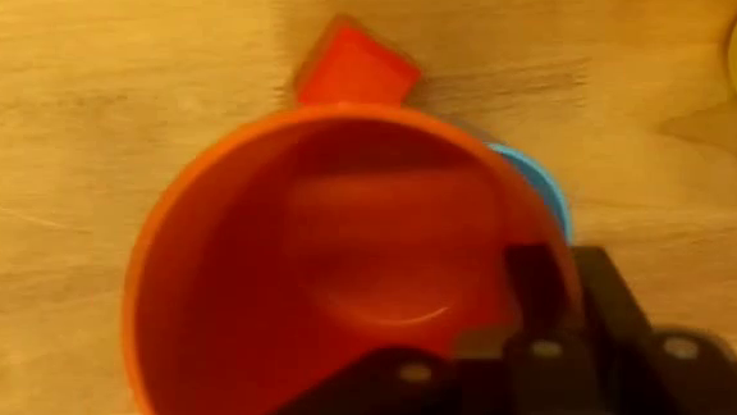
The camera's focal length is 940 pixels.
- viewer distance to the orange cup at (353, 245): 23.4 cm.
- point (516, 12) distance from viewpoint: 39.4 cm.
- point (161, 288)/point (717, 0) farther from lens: Point (717, 0).
